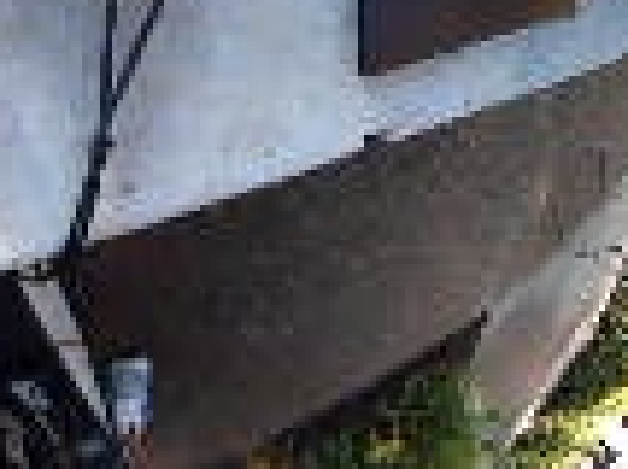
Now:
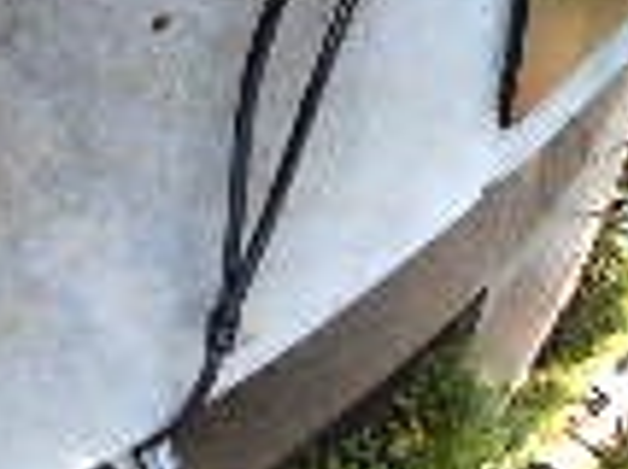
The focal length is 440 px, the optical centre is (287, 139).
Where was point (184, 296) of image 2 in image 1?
[80, 129]
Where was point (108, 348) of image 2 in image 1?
[31, 152]
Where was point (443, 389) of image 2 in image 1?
[429, 406]
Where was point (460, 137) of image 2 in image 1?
[316, 74]
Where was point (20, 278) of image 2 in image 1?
out of view
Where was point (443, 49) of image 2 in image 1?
[283, 3]
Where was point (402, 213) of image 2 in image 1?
[263, 127]
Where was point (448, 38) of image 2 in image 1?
out of view
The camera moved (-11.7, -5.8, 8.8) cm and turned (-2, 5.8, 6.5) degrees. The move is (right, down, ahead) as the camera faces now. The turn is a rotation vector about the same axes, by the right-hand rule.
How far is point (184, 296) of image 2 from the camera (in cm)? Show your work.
Match in image 1: (80, 129)
Lens distortion: too large to triangulate
Estimated depth ≈ 15.9 cm
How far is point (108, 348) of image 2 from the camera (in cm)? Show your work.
Match in image 1: (31, 152)
Lens distortion: too large to triangulate
Estimated depth ≈ 14.6 cm
